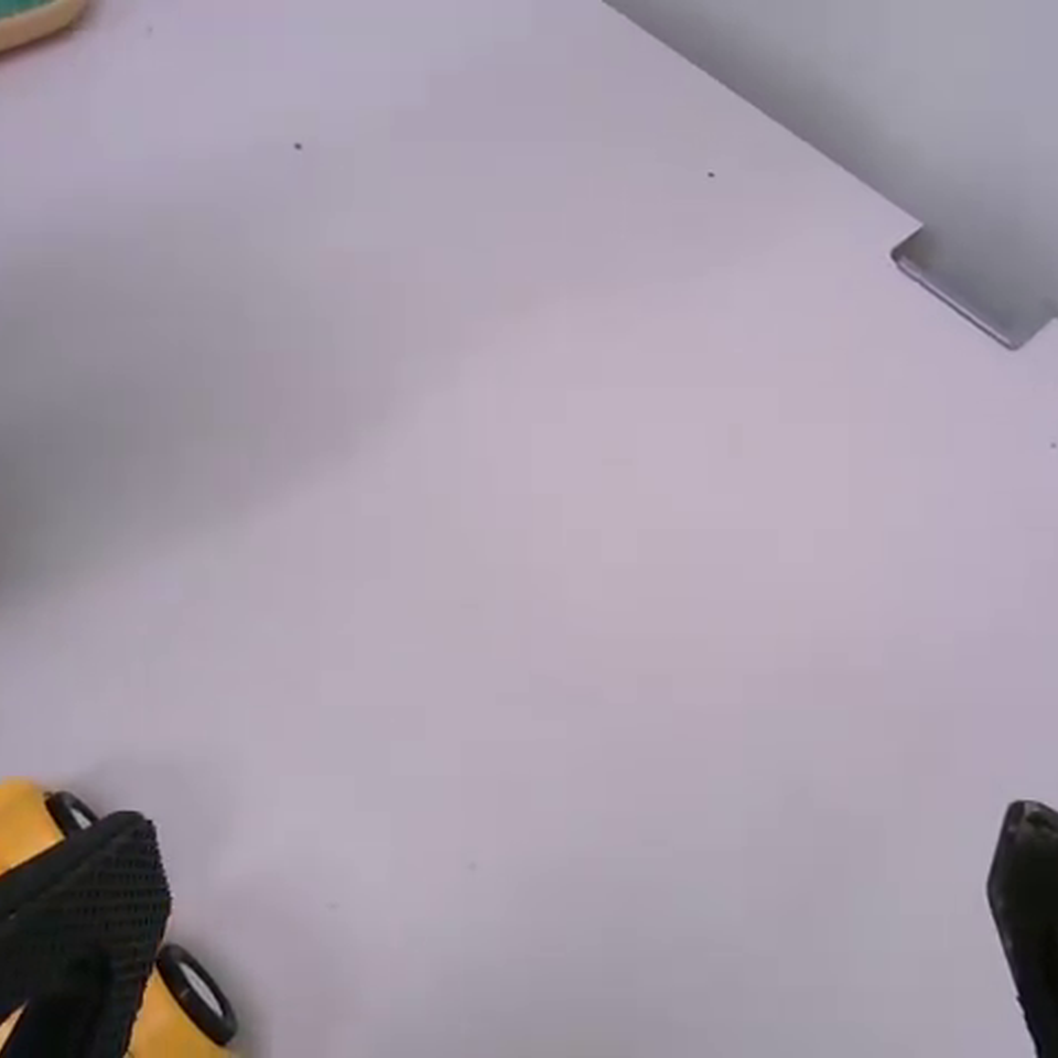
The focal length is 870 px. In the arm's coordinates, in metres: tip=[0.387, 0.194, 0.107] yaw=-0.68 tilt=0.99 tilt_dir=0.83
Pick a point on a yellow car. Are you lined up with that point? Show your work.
Yellow car: pixel (186, 1019)
Where the gripper would land if lowered vertically: (529, 963)
Offset right in the picture ~ -0.076 m
Offset up in the picture ~ -0.013 m
Picture right, in the arm's axes = (cos(yaw), sin(yaw)) = (cos(-0.68), sin(-0.68)) = (0.778, -0.629)
Picture up, in the arm's axes = (-sin(yaw), cos(yaw)) = (0.629, 0.778)
Move = offset right * picture right + offset up * picture up = -0.076 * (0.778, -0.629) + (-0.013) * (0.629, 0.778) = (-0.067, 0.038) m
New position = tip + move = (0.387, 0.194) + (-0.067, 0.038) = (0.320, 0.232) m
Length of the move = sqrt((-0.067)**2 + 0.038**2) = 0.077 m
Lined up (within 0.02 m)? 0.077 >= 0.02, so no
